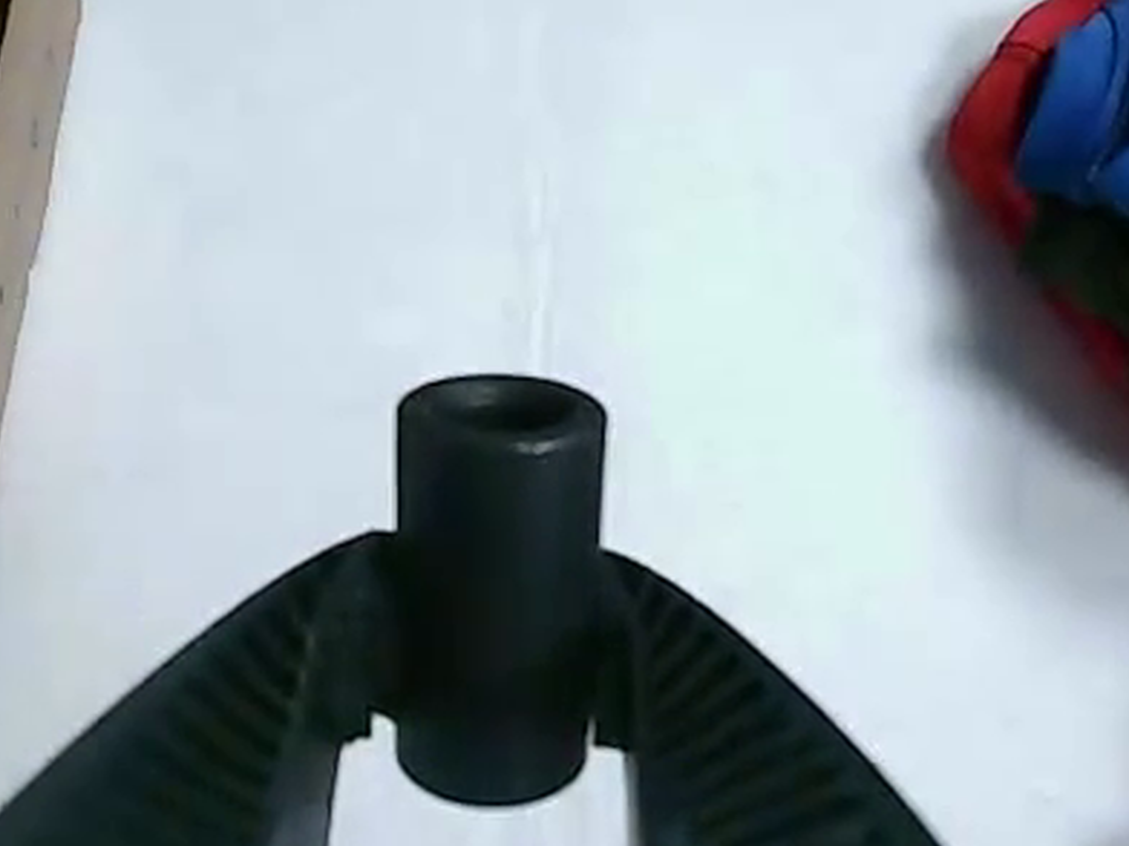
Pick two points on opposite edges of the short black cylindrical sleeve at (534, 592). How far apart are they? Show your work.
Physical size ~ 2.2 cm
Edges: (403, 585), (610, 597)
Size in pixels = sqrt((610 - 403)**2 + (597 - 585)**2) = 207 px
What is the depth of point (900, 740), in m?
0.322
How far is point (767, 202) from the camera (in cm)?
38.3
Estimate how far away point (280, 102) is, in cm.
36.6
